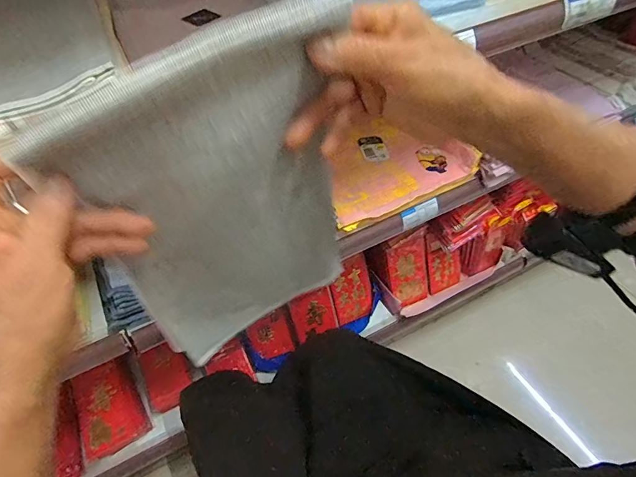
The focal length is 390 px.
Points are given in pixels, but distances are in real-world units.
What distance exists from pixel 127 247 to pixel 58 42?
0.850 feet

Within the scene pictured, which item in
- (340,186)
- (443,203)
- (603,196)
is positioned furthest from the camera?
(443,203)

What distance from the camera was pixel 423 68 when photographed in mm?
221

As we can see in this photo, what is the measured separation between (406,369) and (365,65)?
18.62 inches

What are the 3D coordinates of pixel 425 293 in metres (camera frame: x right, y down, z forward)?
(0.249, 0.128, 0.941)

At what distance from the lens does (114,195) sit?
9.36 inches

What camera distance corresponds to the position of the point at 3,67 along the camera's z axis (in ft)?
1.096

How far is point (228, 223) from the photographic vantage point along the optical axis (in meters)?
0.301

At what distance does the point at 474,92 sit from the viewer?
229 mm

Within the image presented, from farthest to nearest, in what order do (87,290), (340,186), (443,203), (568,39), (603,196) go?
(568,39)
(443,203)
(340,186)
(87,290)
(603,196)

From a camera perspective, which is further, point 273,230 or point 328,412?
point 328,412

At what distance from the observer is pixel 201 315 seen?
1.261 ft

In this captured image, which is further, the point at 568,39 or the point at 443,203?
the point at 568,39

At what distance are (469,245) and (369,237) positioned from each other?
1.274 feet

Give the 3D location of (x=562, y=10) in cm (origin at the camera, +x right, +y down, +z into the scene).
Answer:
(31.1, -29.3, 53.2)

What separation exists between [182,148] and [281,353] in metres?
0.693

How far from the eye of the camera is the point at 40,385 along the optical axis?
19.4 cm

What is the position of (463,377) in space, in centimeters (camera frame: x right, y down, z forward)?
(37.4, 36.0, 105.1)

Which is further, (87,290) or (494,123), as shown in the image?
(87,290)

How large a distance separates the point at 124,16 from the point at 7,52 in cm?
18.6

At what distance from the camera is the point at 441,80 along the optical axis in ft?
0.735

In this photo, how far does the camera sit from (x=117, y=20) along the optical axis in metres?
0.492

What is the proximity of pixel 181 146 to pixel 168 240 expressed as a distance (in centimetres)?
8.7
